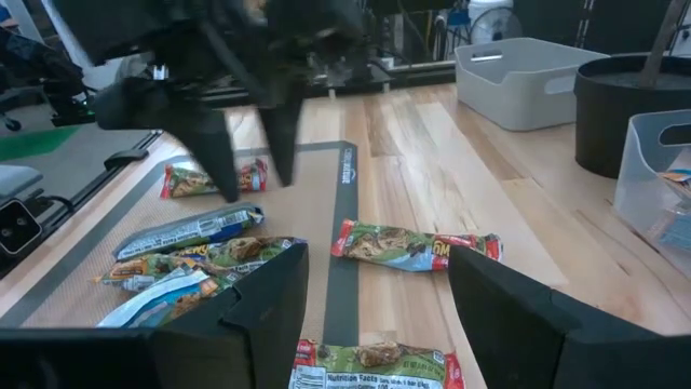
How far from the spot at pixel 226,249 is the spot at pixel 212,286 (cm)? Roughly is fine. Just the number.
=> 5
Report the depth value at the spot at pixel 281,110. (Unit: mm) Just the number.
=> 218
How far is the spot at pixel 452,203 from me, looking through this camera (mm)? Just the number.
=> 359
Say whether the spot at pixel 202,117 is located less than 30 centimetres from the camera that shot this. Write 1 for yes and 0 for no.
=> 1
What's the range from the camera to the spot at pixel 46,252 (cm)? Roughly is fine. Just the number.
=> 36
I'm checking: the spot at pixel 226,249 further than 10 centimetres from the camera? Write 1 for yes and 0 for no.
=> 1
